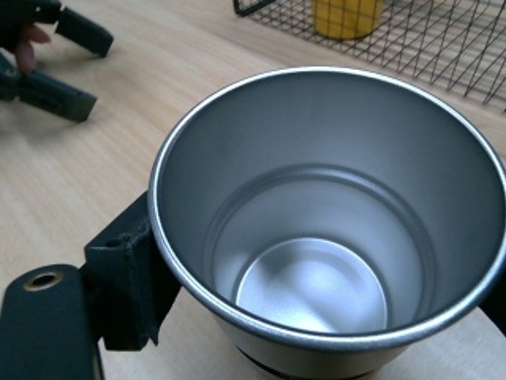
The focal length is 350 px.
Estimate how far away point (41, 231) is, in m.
0.19
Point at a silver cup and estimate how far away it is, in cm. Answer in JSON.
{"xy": [332, 203], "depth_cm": 11.7}
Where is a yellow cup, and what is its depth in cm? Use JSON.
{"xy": [347, 19], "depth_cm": 28.2}
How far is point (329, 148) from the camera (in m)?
0.10
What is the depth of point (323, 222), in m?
0.12
